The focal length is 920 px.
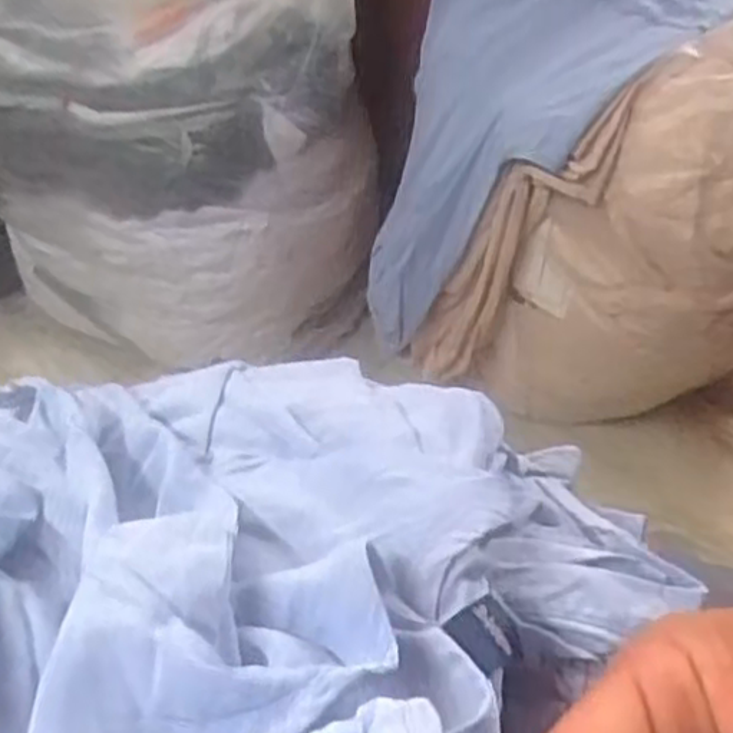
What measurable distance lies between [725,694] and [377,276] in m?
0.96

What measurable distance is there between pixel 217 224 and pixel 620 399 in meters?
0.56

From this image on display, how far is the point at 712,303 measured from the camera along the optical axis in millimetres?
1006

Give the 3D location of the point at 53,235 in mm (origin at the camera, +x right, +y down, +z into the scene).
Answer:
(-413, -174, 1235)

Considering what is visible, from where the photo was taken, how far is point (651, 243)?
0.97 metres

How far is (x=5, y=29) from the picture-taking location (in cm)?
104.9

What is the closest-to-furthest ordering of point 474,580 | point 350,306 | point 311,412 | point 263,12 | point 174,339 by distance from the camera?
point 474,580 < point 311,412 < point 263,12 < point 174,339 < point 350,306

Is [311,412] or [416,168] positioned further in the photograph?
[416,168]

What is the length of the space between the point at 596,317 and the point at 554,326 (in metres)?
0.07

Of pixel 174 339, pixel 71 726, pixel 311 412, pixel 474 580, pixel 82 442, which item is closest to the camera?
pixel 71 726

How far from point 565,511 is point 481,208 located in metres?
0.66

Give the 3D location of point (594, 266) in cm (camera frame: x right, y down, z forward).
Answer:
(25.8, -11.4, 102.6)

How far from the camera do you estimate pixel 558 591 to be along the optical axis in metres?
0.36

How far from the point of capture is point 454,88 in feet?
3.30

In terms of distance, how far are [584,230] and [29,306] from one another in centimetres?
86.8

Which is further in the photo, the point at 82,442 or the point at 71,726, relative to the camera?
the point at 82,442

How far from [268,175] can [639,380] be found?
520 mm

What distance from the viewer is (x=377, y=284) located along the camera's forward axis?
113.5 centimetres

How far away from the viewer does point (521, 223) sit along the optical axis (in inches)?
41.64

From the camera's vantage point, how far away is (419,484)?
352mm

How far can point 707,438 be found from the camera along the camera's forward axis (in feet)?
4.13

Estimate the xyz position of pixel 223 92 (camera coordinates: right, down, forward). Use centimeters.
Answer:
(-16.0, -30.8, 103.0)

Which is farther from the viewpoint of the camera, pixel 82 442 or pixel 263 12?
pixel 263 12
